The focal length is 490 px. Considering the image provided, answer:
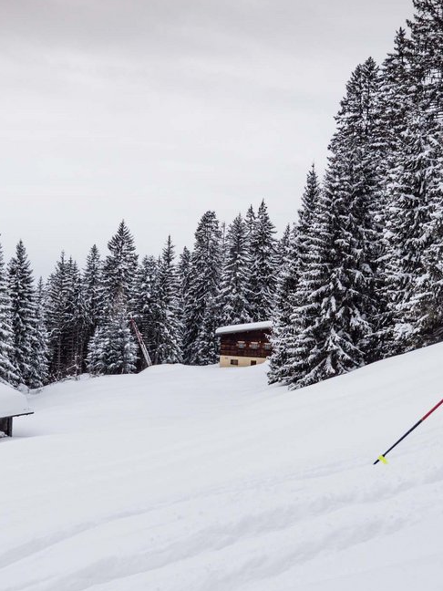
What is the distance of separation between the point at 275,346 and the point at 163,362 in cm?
3014

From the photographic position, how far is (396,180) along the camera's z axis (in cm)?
2461

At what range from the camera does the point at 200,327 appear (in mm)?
61285

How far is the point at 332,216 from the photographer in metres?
26.1

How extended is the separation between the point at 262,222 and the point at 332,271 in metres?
33.0

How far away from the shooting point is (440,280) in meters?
20.9

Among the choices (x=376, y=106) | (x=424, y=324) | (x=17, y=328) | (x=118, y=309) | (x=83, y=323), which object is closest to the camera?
(x=424, y=324)

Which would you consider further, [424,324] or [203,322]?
[203,322]

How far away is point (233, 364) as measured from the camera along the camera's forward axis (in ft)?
162

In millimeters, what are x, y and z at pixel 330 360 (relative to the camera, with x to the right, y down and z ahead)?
(5571, 3337, 25181)

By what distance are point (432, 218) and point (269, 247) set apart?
36.1m

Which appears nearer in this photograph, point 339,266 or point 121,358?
point 339,266

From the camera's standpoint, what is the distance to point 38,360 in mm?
50460

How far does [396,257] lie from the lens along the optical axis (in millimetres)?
24722

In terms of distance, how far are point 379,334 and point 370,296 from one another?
2.75 metres

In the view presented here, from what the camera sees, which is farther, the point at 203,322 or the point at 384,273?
the point at 203,322

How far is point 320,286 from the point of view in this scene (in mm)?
26245

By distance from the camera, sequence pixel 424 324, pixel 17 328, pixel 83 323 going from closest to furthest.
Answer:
pixel 424 324, pixel 17 328, pixel 83 323

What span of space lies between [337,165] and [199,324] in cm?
3816

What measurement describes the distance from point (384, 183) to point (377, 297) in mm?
6492

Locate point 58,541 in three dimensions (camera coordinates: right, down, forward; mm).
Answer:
(-2158, 3261, 6497)

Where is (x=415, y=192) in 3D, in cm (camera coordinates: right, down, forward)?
(952, -503, 2434)

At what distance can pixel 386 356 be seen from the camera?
2529cm
